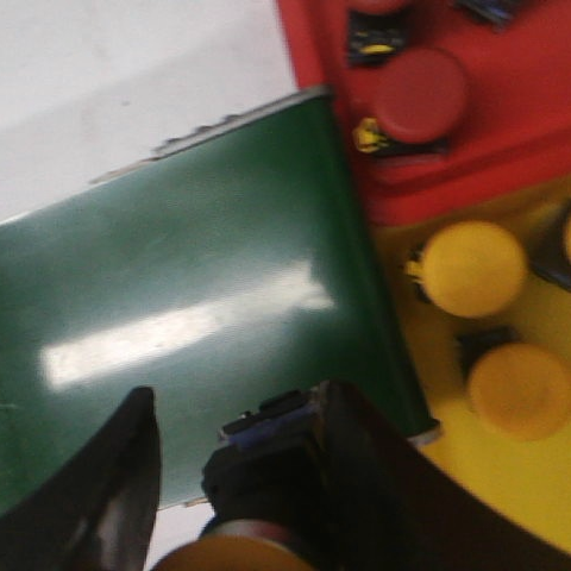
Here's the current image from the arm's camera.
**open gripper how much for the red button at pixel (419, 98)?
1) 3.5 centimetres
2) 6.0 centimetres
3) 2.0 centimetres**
1

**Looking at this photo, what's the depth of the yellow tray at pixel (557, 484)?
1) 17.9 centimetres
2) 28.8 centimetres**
2

